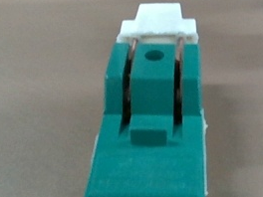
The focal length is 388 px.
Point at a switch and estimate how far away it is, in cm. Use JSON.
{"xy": [149, 164], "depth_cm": 14.5}
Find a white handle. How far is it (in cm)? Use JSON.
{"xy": [158, 25], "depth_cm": 19.3}
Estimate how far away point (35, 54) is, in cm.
25.8
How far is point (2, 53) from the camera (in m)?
0.258
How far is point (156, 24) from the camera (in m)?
0.194
